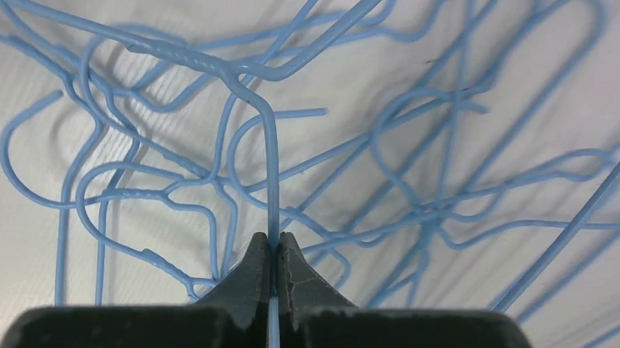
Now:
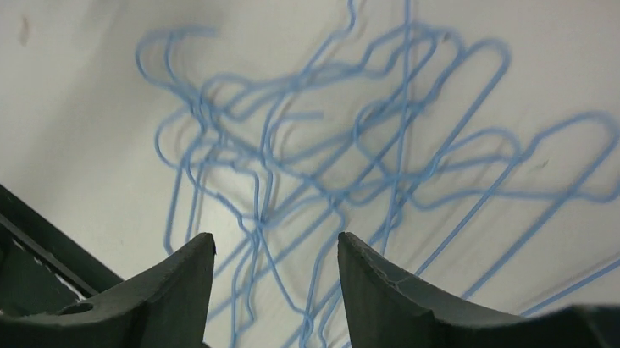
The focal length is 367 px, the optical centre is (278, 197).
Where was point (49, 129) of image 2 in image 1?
out of view
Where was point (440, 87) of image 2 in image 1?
[500, 63]
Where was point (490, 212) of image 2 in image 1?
[540, 246]
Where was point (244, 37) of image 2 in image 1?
out of view
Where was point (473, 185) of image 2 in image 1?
[524, 211]
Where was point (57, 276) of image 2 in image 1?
out of view
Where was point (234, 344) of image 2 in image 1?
out of view
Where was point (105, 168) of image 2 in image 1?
out of view
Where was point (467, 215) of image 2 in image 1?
[511, 250]
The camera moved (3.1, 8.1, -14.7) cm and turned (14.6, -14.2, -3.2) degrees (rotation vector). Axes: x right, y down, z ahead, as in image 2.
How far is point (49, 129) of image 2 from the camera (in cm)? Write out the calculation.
Match in image 1: out of view, so can't triangulate
Estimated depth ≈ 40.9 cm
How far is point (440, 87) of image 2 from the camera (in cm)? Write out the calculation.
Match in image 1: (500, 63)
Lens distortion: small
With the camera's turn undone = (500, 63) rotated by (-14.6, 14.2, 3.2) degrees = (636, 162)
Disparity in x = 636 - 440 = 196 px
Pixels from centre = 636 - 278 = 358 px
Depth = (focal length × move right - pixels from centre × move ahead) / disparity = (367 × 3.1 - 358 × (-14.7)) / 196 = (1137.7 - (-5262.6)) / 196 = 6400.3 / 196 = 32.7 cm
